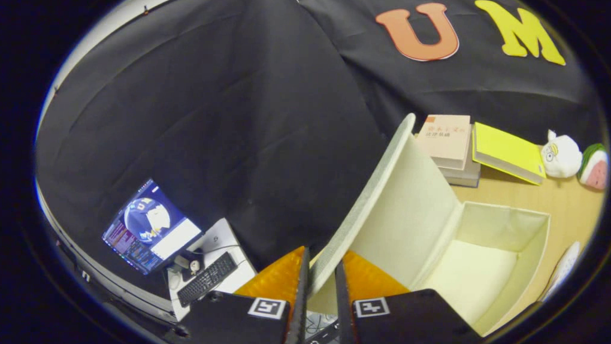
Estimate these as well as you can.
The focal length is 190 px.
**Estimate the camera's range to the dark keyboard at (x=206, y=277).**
About 52.8 cm.

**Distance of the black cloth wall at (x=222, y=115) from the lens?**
About 68.8 cm.

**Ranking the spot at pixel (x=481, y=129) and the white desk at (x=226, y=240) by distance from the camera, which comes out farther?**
The white desk at (x=226, y=240).

